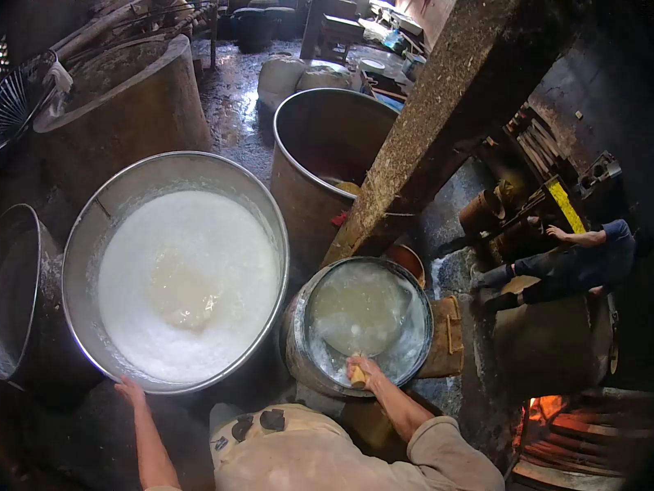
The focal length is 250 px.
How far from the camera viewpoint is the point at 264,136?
6.126 feet

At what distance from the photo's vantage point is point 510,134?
72.66 inches

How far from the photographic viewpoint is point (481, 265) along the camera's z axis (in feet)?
6.231

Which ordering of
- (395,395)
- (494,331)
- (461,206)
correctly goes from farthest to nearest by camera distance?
(461,206), (494,331), (395,395)

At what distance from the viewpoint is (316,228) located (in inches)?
41.62

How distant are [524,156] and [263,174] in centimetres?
233.6

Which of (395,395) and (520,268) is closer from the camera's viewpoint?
(395,395)

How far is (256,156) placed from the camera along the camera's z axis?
68.97 inches

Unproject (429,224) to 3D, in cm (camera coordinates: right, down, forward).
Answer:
(81.3, -16.3, 187.7)

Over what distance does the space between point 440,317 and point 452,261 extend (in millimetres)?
936

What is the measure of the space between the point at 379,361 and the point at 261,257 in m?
0.526

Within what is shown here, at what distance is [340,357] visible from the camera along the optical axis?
0.664 meters

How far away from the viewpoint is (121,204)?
2.318 feet

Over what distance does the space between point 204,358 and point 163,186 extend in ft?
2.156

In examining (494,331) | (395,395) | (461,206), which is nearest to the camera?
(395,395)

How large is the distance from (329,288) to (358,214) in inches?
9.62

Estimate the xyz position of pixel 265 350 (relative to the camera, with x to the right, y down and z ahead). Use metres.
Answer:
(-0.286, 0.497, 1.099)

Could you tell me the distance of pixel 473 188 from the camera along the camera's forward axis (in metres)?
2.280

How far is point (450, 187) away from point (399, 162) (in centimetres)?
191.5

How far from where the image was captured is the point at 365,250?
80.5 cm

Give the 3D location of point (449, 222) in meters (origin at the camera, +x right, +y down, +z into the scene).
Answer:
(1.037, -0.196, 1.946)

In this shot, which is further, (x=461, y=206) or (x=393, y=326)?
(x=461, y=206)
